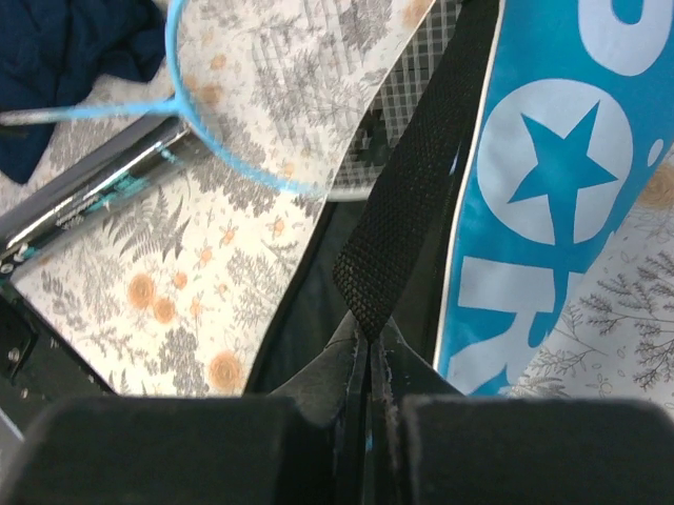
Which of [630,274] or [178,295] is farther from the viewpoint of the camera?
[178,295]

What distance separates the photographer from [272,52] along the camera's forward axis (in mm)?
503

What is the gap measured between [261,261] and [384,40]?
0.25 metres

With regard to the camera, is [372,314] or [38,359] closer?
[372,314]

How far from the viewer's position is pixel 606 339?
34.4cm

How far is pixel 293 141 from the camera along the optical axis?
1.576 feet

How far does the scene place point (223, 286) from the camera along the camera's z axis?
49.6cm

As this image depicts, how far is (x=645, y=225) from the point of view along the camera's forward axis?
1.117 feet

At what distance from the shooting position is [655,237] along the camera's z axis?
0.34 meters

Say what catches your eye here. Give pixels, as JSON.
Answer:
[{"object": "strap", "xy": [412, 200]}]

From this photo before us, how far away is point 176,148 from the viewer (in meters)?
0.48

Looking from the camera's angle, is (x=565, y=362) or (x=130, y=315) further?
(x=130, y=315)

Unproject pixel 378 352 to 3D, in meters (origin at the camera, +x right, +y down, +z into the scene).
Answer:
(0.009, 0.022, 0.101)

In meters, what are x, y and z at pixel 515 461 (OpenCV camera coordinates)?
(0.012, 0.014, 0.030)

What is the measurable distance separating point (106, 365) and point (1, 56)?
1.398 ft

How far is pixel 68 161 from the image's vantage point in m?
0.61

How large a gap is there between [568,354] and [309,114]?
33.5cm

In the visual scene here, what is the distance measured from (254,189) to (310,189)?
2.61 inches
